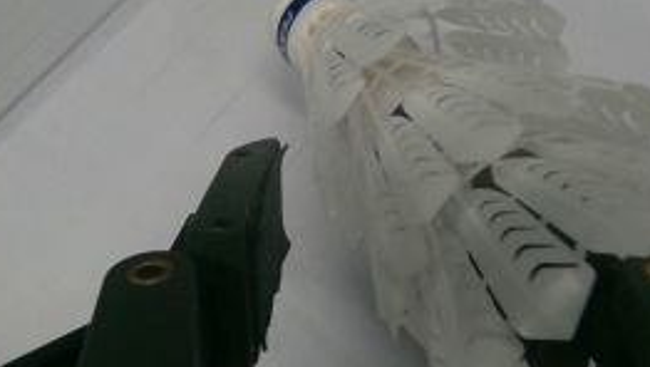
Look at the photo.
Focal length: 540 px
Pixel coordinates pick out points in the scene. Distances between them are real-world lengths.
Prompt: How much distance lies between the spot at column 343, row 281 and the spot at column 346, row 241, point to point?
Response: 10 millimetres

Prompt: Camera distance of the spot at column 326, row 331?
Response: 129 millimetres

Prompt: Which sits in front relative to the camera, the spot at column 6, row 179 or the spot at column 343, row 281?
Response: The spot at column 343, row 281

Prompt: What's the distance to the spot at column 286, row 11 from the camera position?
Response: 147 millimetres

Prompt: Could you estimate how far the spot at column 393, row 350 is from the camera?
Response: 124 millimetres

